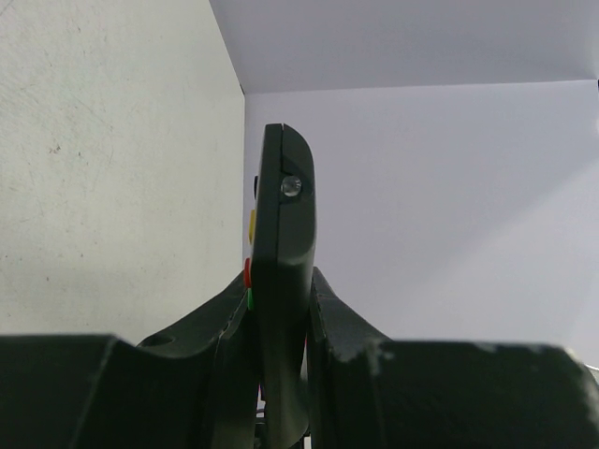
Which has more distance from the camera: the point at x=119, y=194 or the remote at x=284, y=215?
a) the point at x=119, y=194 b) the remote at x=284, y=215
a
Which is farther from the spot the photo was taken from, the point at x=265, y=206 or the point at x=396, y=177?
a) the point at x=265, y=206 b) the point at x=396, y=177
b
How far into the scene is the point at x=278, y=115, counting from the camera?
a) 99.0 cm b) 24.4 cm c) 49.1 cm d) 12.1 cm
a
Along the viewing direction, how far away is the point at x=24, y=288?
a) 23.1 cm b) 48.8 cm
a
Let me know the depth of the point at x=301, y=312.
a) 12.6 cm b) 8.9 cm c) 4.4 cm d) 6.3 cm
b
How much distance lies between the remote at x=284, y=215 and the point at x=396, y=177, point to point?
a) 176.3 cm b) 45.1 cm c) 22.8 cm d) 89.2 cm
d
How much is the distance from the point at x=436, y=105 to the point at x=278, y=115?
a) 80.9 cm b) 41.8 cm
b
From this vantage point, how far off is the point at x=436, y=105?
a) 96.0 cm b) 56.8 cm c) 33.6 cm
a
